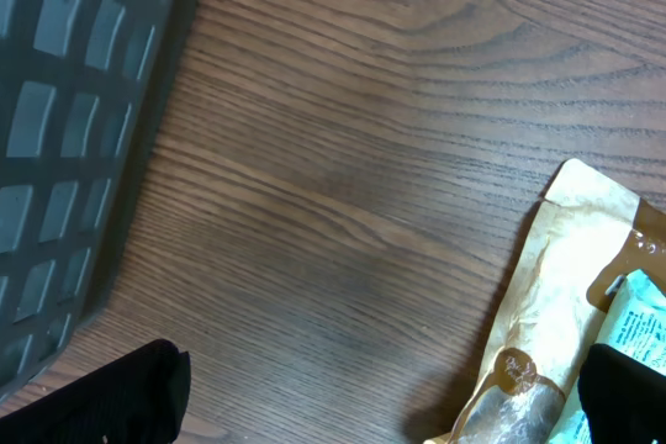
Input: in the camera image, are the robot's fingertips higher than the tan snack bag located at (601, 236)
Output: no
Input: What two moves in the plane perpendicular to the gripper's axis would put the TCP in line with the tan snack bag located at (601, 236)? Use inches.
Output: right 4.6 inches, down 0.9 inches
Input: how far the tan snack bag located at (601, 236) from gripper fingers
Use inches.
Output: 6.4 inches
